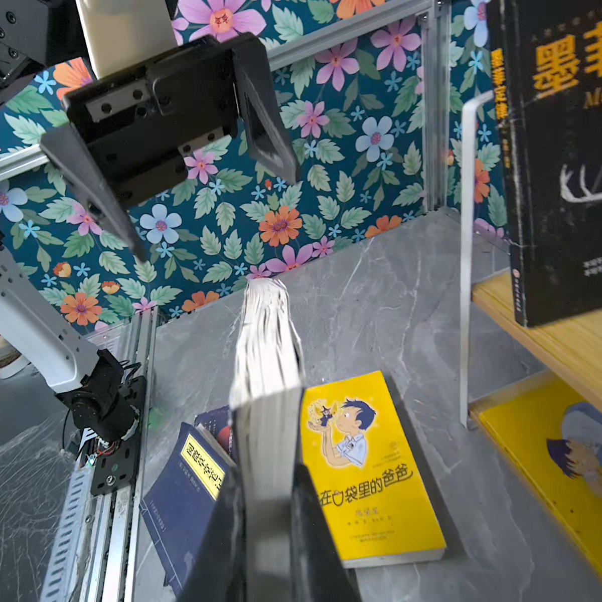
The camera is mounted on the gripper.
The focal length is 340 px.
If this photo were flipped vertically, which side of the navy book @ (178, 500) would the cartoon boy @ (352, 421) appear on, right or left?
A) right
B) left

A)

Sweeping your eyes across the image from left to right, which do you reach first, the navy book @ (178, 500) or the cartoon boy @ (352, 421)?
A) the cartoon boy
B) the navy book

B)

